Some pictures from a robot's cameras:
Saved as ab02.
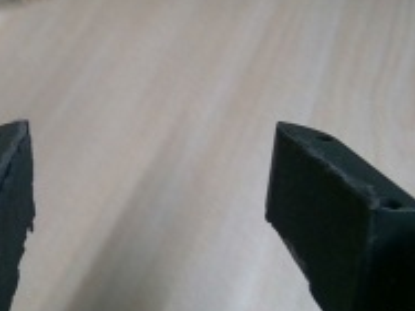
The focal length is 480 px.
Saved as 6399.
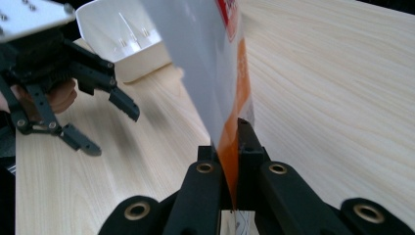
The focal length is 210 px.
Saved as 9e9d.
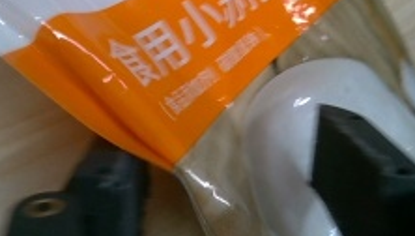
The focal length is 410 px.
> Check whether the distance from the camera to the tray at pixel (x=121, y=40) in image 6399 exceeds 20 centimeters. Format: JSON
{"result": true}
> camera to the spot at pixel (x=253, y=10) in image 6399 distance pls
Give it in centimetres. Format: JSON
{"result_cm": 42.9}
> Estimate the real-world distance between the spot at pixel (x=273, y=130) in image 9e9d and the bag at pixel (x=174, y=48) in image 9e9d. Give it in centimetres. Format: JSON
{"result_cm": 3.0}
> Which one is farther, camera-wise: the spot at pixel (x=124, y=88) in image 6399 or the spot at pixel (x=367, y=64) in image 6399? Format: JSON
{"result": "spot at pixel (x=124, y=88) in image 6399"}
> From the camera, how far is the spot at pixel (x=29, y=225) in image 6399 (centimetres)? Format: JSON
{"result_cm": 23.3}
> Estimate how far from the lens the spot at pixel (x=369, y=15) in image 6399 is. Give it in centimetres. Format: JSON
{"result_cm": 34.4}
